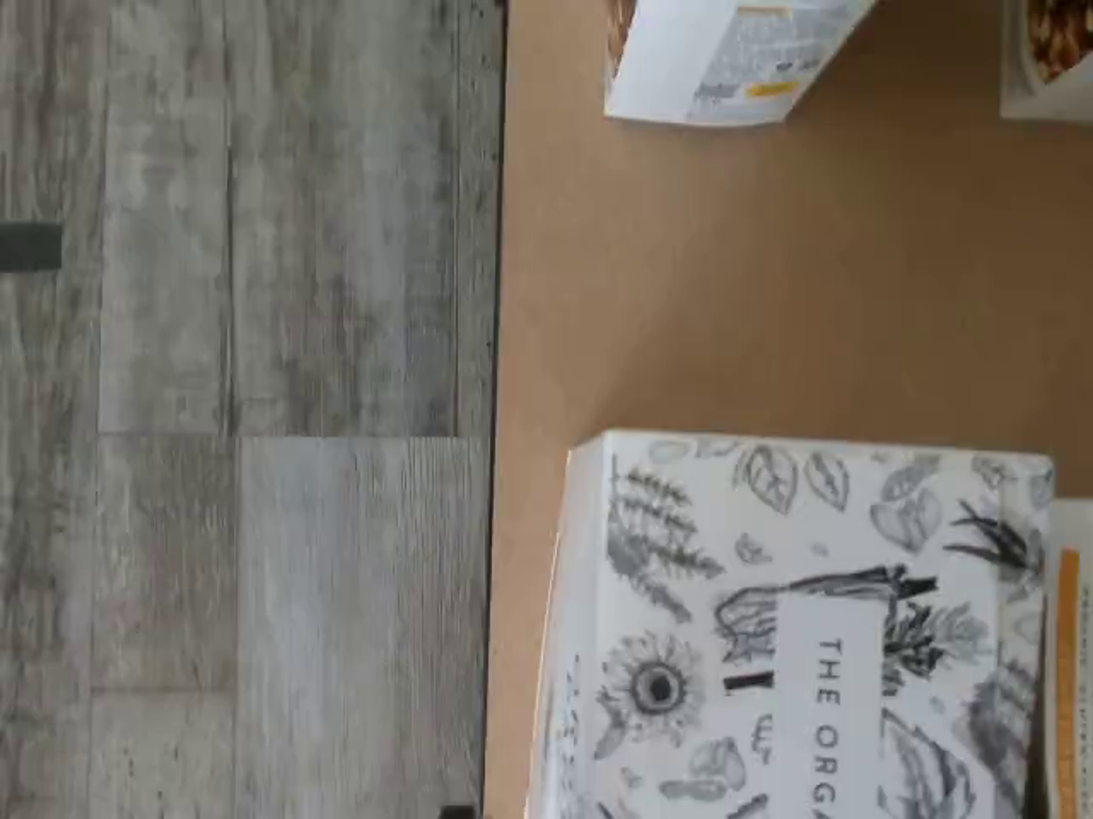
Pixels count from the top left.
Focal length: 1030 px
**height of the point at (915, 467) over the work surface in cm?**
Approximately 18.4 cm.

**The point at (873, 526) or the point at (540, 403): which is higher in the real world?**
The point at (873, 526).

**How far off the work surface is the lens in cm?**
Approximately 32.6 cm.

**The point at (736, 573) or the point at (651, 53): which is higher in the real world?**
The point at (736, 573).

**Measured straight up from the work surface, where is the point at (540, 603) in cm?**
Approximately 0.0 cm.

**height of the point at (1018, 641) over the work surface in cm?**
Approximately 18.6 cm.

